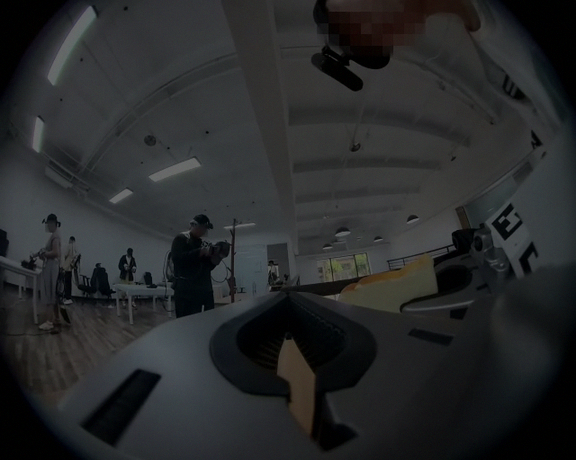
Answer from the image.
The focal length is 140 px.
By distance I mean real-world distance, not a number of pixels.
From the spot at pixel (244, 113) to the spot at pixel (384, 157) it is 3.83 metres.
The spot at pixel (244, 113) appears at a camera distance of 1.93 metres.
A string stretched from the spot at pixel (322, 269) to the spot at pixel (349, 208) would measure 3.00 metres.
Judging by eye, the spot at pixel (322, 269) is 5.93 metres from the camera.
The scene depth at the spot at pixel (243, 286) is 5.19 metres.
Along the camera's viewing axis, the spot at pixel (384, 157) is 3.21 metres out.
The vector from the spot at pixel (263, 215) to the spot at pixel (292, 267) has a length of 2.62 metres.
